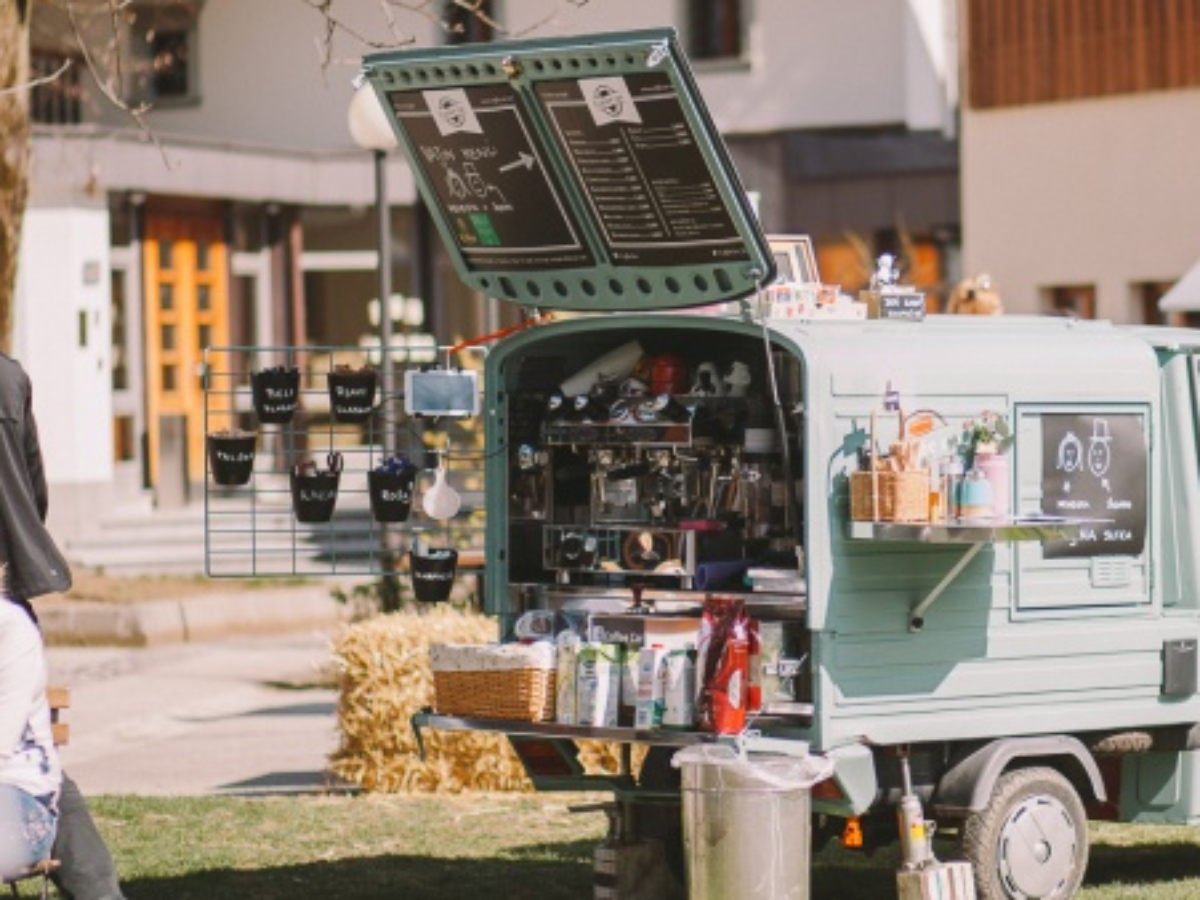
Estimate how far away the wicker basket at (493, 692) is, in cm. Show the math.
Edges: (433, 695), (553, 695)
Actual size ≈ 36.9 cm
Apparent size = 553 - 433 = 120 px
Focal length ≈ 3370 px
Depth = focal length * actual size / apparent size = 3370 * 36.9 / 120 = 1036.3 cm
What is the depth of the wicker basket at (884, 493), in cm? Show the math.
Edges: (849, 496), (929, 496)
Actual size ≈ 23.0 cm
Apparent size = 929 - 849 = 80 px
Depth = focal length * actual size / apparent size = 3370 * 23.0 / 80 = 968.9 cm
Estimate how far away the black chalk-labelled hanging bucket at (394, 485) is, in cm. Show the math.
Edges: (391, 455), (391, 524)
Actual size ≈ 22.8 cm
Apparent size = 524 - 455 = 69 px
Depth = focal length * actual size / apparent size = 3370 * 22.8 / 69 = 1113.6 cm
